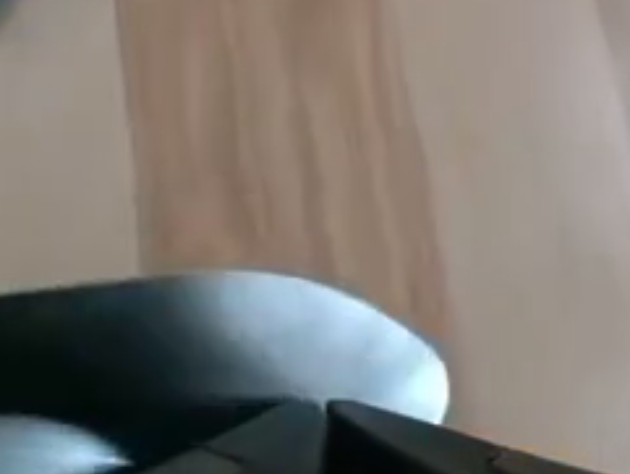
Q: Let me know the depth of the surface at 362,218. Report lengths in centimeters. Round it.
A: 13
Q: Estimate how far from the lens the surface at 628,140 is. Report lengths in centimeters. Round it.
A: 16
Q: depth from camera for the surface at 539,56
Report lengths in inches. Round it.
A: 6
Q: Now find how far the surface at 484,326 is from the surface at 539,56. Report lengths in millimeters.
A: 54
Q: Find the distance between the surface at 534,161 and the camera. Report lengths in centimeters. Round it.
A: 15
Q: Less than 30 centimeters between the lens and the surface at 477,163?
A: yep
